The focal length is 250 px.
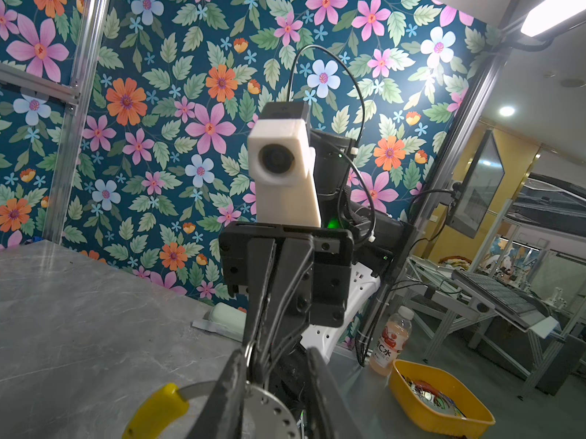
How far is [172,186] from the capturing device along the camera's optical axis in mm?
720

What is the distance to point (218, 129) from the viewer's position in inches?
27.37

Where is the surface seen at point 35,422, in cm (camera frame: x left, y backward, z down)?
(35.8, -31.4, 26.5)

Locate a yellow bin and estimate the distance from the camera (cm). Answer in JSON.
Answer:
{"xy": [438, 399], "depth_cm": 72.4}

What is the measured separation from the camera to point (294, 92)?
2.238ft

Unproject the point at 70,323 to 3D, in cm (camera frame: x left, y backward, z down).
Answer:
(45.4, -47.0, 19.8)

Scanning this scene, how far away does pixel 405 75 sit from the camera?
68.1 cm

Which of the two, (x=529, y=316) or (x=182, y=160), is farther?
(x=182, y=160)

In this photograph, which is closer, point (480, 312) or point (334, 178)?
point (334, 178)

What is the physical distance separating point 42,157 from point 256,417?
874 mm

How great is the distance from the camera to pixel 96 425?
0.342 meters

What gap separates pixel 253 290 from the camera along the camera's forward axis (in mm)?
145

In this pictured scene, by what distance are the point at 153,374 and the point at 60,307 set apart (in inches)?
10.05

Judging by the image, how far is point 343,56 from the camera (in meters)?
0.667

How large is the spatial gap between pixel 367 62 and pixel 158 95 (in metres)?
0.581

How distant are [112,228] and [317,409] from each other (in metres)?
0.878

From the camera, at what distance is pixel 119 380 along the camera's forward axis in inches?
16.31

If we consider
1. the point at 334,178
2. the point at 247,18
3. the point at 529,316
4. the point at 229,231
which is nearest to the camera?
the point at 229,231

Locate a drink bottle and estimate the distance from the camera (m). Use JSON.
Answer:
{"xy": [392, 341], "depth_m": 0.725}
